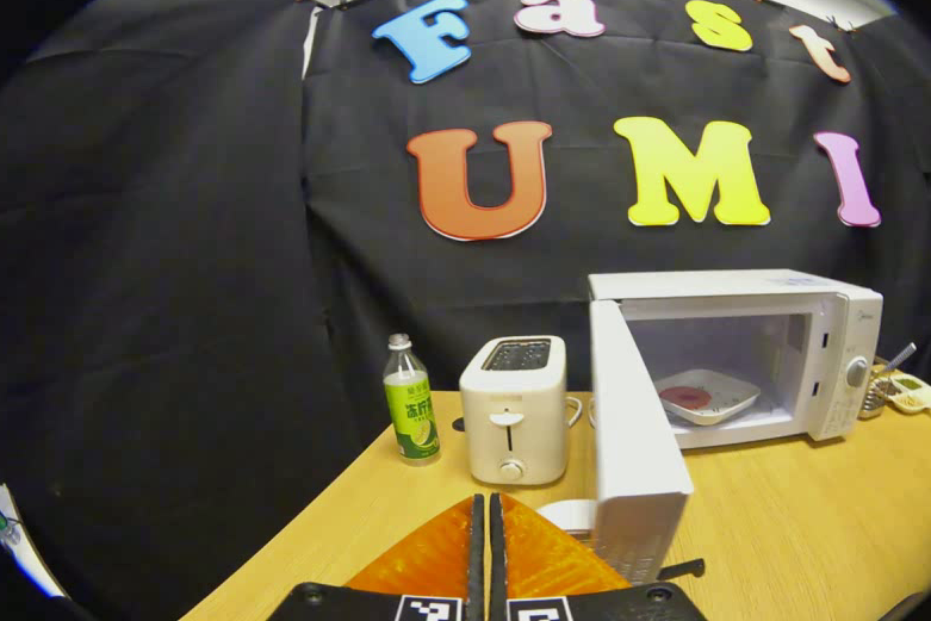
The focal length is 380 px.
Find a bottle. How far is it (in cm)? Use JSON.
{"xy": [404, 377], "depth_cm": 46.1}
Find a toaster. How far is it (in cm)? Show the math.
Location: (516, 371)
Endpoints: (462, 412), (565, 409)
Size in the image = sqrt((565 - 462)^2 + (412 - 409)^2) = 103 px
Real size ≈ 11.4 cm
Depth = focal length * real size / size in the image = 380 * 11.4 / 103 = 42.1 cm
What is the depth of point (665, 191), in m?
0.705
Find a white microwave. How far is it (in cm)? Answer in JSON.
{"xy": [755, 339], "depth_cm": 53.1}
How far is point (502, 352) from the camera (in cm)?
50.9
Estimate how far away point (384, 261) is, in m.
0.759
